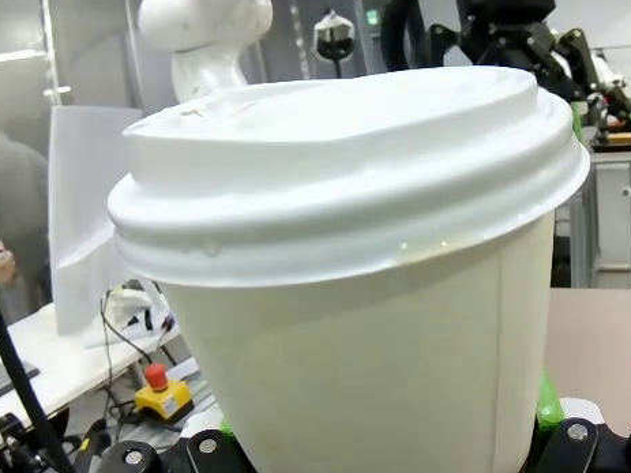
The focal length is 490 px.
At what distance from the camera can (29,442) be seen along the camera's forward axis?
27.29 inches

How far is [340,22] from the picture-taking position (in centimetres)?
206.6

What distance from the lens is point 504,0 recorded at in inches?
12.96

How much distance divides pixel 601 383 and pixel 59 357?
0.97 metres

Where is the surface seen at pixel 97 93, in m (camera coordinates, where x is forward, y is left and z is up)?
(2.976, 1.453, 0.932)

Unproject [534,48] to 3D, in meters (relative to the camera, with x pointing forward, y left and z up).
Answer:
(0.357, -0.176, 0.155)

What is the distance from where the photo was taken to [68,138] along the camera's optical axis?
71.6 centimetres

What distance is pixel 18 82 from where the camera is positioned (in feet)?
7.93

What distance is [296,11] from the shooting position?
13.651 feet

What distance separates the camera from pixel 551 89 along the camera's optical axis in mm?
368

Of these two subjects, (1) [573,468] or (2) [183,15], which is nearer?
(1) [573,468]

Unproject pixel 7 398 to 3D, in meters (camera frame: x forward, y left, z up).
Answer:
(0.772, 0.585, -0.299)

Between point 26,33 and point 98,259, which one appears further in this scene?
point 26,33

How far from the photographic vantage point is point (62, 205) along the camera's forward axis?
2.350 ft

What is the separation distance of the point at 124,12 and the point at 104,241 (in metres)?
2.85

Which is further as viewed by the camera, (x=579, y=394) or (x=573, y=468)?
(x=579, y=394)

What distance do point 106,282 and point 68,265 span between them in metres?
0.16

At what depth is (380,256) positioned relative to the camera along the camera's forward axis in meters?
0.06

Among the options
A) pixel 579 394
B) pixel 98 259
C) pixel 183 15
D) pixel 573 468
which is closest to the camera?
pixel 573 468

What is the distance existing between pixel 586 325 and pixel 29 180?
9.465 ft

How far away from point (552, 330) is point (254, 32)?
64.1 cm

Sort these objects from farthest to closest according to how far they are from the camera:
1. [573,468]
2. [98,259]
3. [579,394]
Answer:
1. [98,259]
2. [579,394]
3. [573,468]

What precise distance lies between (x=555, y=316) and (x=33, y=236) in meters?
2.83
